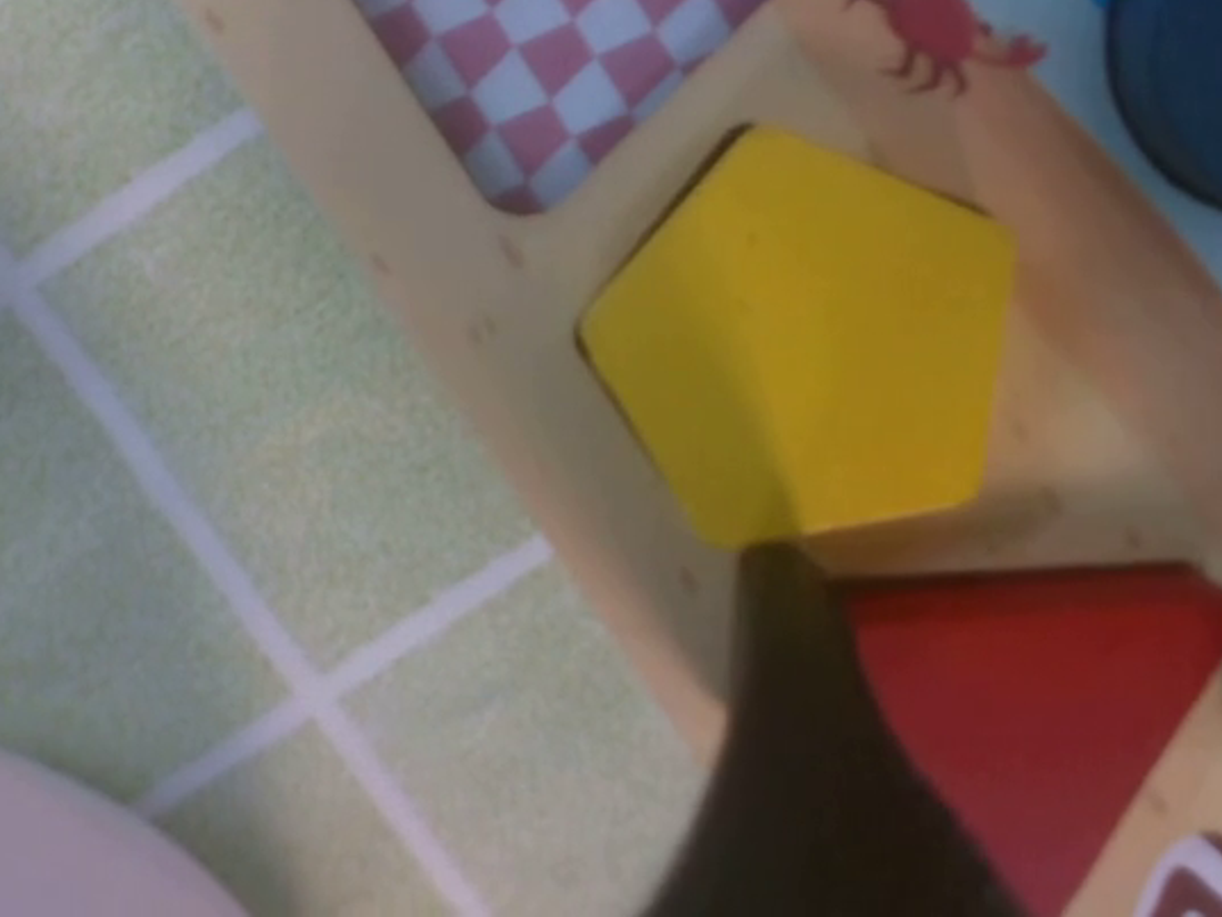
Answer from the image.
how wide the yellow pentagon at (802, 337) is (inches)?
1.4

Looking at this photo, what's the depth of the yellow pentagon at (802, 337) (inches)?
4.8

